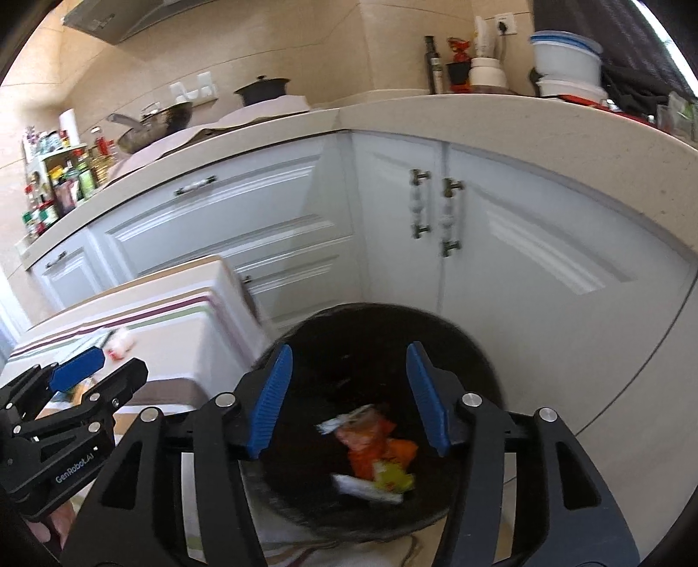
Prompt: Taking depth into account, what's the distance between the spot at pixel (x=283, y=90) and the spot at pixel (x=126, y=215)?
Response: 0.642 m

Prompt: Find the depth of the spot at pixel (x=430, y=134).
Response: 0.303 m

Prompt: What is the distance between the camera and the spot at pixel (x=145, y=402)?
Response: 0.171 m

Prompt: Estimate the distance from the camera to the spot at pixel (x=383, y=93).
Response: 0.648 m

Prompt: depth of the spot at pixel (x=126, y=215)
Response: 0.531 m

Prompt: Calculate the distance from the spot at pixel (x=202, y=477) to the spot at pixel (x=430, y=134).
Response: 0.380 m

